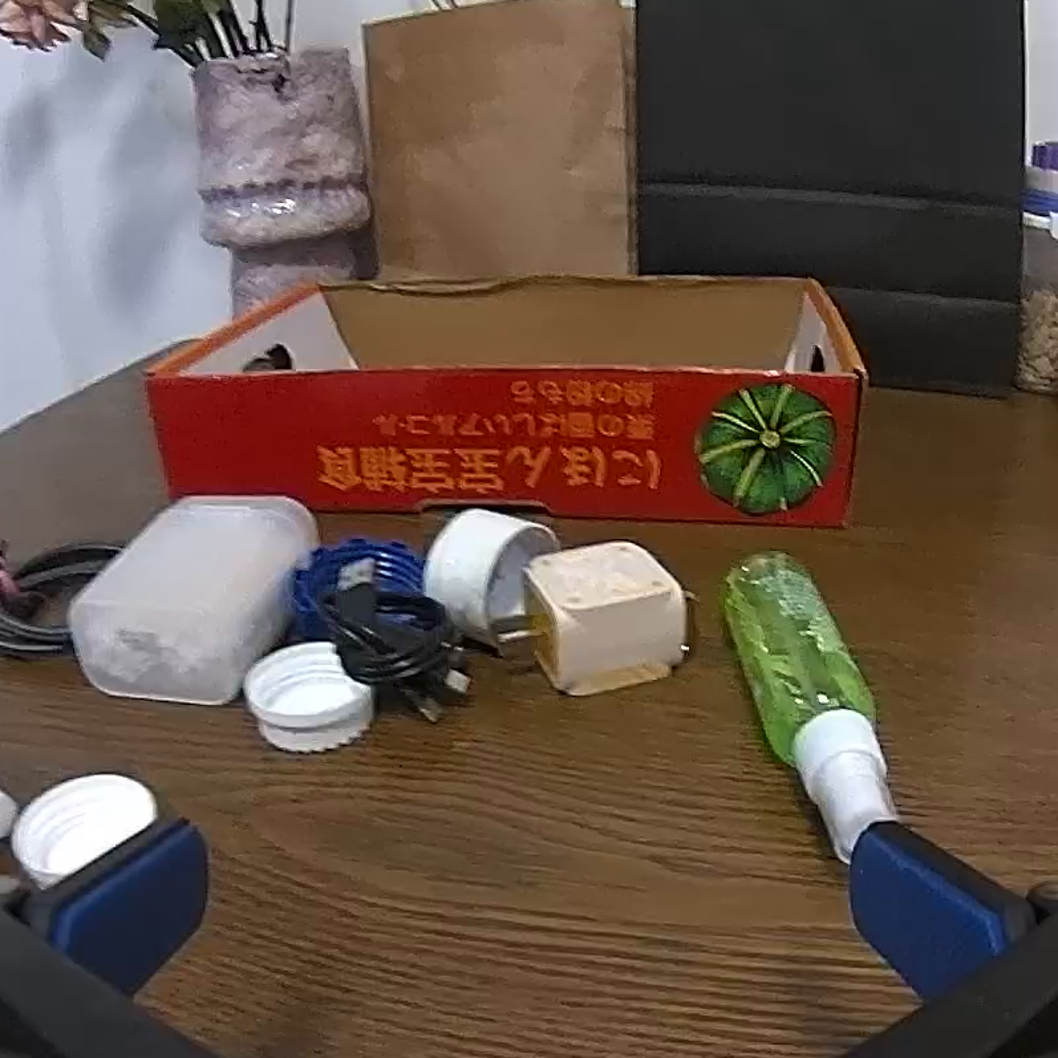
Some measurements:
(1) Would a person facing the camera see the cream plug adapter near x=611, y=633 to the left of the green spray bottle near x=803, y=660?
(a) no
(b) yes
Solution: a
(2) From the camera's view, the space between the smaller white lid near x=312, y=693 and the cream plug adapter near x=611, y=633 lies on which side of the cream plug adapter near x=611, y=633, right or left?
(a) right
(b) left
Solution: b
